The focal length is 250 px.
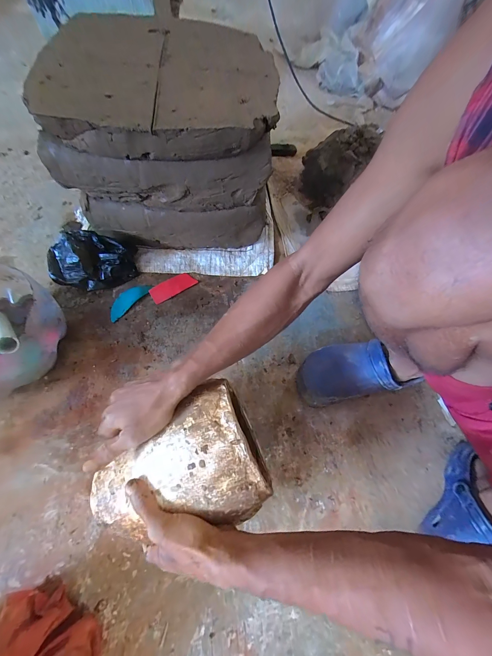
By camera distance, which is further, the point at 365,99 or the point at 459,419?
the point at 365,99

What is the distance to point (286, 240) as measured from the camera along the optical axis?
0.67m

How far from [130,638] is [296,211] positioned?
2.908 feet

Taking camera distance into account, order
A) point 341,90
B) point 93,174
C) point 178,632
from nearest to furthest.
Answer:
point 178,632, point 93,174, point 341,90

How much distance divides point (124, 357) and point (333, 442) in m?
0.45

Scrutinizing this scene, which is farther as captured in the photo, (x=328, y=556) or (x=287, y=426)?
(x=287, y=426)

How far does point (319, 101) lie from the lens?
1018 millimetres

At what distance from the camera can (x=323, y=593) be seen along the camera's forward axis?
0.23 metres

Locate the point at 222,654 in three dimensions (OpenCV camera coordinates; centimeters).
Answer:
(-3.4, 45.2, 35.9)

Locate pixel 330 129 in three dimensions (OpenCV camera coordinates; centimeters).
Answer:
(28.8, -68.7, 86.2)

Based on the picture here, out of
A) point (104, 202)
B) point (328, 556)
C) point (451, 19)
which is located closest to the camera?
point (328, 556)

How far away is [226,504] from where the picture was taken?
29.7cm

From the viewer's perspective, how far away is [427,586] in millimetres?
211

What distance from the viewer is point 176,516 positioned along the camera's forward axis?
0.949ft

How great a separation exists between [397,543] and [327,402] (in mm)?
237

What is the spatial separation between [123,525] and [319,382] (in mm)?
363

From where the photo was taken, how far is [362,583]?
0.730 feet

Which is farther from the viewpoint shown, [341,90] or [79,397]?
[341,90]

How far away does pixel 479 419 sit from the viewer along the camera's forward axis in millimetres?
371

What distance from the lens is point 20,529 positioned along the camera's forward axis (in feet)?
1.27

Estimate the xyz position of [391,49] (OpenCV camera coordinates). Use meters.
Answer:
(0.501, -0.970, 0.868)

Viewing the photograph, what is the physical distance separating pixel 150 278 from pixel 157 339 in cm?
16.4

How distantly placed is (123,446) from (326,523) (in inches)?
13.97
